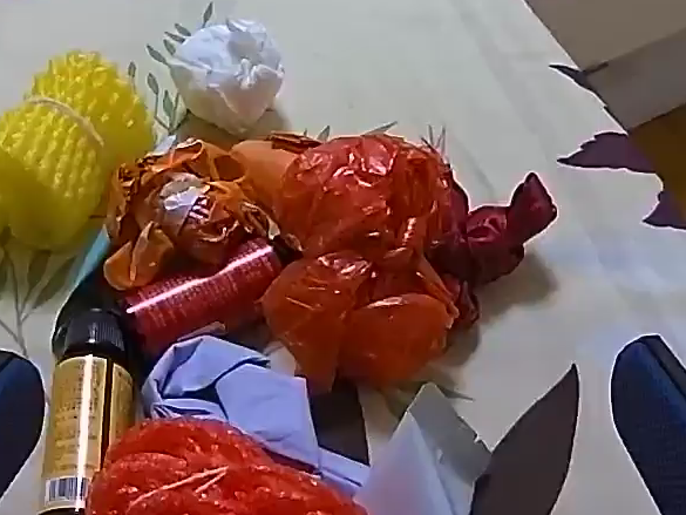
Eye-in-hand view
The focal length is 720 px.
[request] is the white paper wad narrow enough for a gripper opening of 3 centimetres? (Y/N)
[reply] N
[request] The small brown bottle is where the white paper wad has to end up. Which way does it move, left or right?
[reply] left
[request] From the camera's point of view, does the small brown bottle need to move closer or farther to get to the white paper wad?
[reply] farther
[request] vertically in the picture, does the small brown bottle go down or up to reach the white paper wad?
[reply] up
